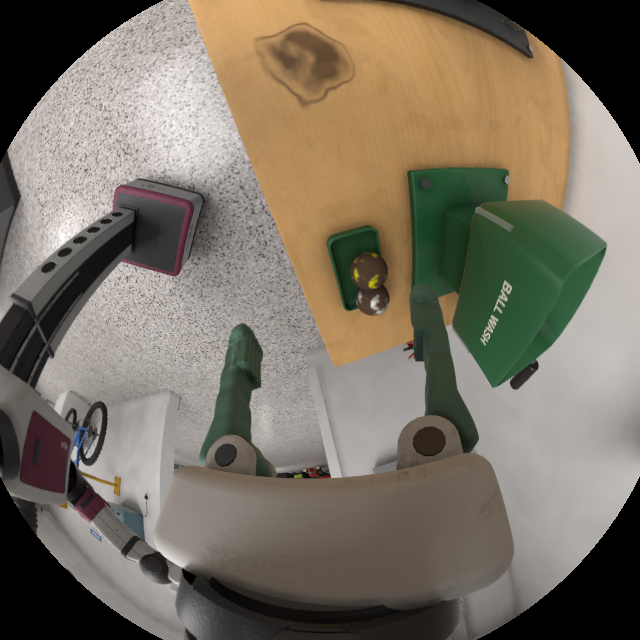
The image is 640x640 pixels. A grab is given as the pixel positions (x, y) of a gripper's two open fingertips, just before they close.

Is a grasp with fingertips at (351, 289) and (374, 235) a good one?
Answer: Yes

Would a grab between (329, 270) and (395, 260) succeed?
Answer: Yes

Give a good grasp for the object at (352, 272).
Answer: [[341, 279], [385, 248]]

